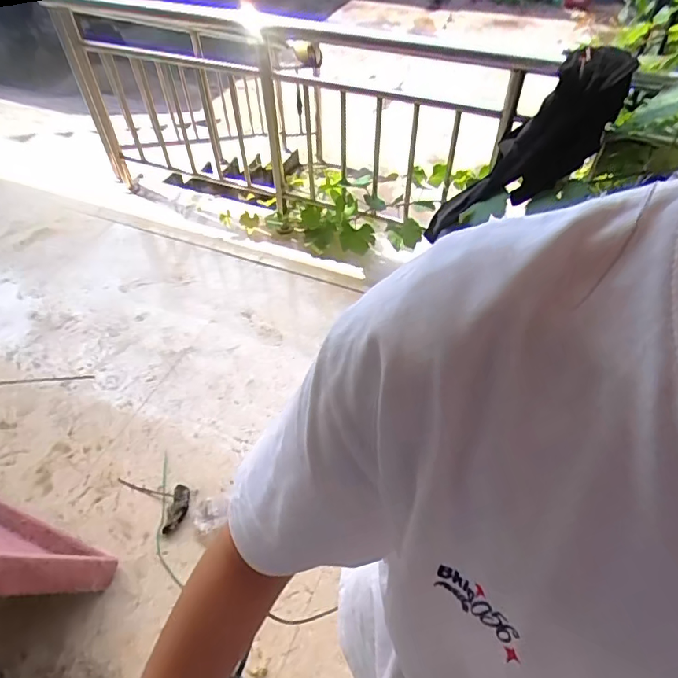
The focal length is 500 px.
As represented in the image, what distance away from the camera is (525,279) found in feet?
0.640

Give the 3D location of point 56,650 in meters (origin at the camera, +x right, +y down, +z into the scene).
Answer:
(-0.701, 0.773, 1.245)

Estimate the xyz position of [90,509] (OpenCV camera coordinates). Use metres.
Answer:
(-0.735, 0.503, 1.482)

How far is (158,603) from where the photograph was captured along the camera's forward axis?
4.408 feet

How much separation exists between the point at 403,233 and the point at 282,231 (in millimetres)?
624

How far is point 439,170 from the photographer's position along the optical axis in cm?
182.3

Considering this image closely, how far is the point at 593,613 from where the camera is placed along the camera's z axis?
0.681 ft

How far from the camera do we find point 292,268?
2.151m

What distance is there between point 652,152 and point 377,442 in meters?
1.651

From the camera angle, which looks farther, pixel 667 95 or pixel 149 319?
pixel 149 319

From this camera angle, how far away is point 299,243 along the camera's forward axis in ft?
7.424

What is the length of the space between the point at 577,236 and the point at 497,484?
107 millimetres

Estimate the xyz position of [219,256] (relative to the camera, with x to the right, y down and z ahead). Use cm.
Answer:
(-52.6, -36.6, 221.8)

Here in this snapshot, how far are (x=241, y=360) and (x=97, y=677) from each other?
992 mm

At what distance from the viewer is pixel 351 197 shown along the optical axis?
192.4 cm

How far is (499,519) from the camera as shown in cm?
22.0

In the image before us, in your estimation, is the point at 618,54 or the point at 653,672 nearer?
the point at 653,672

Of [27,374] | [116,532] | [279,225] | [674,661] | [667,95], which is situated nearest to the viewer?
[674,661]

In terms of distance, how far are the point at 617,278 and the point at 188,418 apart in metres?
1.643

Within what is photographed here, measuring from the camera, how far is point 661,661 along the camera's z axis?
0.643 ft

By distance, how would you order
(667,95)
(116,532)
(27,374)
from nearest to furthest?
(667,95)
(116,532)
(27,374)

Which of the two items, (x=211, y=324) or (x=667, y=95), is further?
(x=211, y=324)

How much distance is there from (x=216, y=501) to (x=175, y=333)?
0.712 meters
